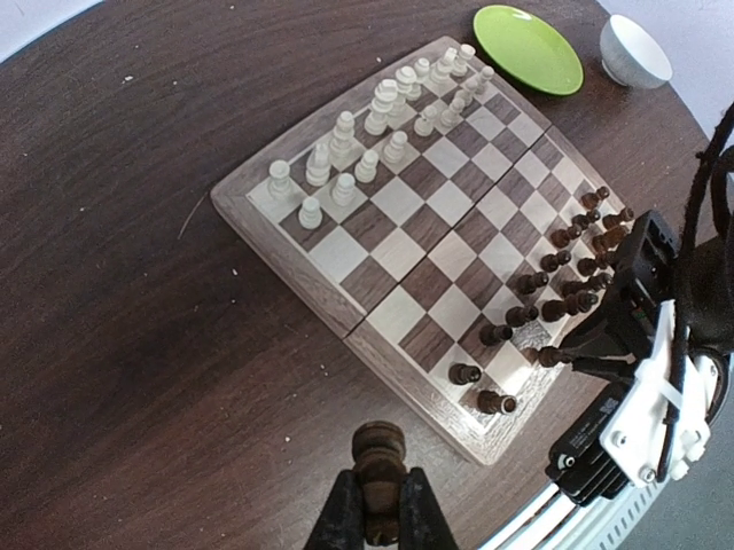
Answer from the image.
Question: Pick the nearer of point (x=496, y=217) and point (x=225, y=501). Use a full sentence.
Answer: Between point (x=496, y=217) and point (x=225, y=501), the lens is nearest to point (x=225, y=501).

Question: quick check: point (x=83, y=516) or point (x=569, y=181) closer to cam? Use a full sentence.
Answer: Between point (x=83, y=516) and point (x=569, y=181), the one more in the foreground is point (x=83, y=516).

Question: What distance is point (x=507, y=444) from the camera at? Use a full sentence.
Answer: From the lens, point (x=507, y=444) is about 25.9 cm away.

Question: For this image, determine the depth of point (x=195, y=244). Use a full sentence.
Answer: Seen from the camera, point (x=195, y=244) lies at a depth of 26.9 cm.

